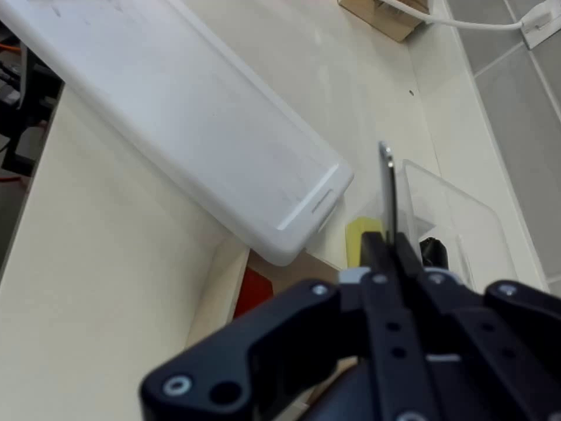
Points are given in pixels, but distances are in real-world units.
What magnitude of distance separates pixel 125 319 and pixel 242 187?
13.6 centimetres

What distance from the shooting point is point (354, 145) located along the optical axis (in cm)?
62.6

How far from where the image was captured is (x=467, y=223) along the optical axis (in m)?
0.554

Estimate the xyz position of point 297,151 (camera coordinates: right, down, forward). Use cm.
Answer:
(1.8, -6.3, 45.4)

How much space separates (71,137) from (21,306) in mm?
142

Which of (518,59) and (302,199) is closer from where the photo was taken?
(302,199)

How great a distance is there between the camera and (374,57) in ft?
2.632

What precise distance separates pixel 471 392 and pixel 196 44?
45.7 cm

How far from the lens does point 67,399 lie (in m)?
0.282

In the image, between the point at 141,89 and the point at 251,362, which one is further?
the point at 141,89

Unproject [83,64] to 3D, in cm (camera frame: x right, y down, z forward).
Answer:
(-15.6, -11.6, 34.9)

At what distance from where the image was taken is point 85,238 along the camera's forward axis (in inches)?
13.08

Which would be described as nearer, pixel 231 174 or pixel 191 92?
pixel 231 174

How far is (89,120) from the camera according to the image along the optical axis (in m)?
0.377

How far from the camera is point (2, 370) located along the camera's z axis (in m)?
0.270

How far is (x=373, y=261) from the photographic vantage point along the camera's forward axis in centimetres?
14.2

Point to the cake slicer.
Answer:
[388, 187]

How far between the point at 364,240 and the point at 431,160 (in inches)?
25.91
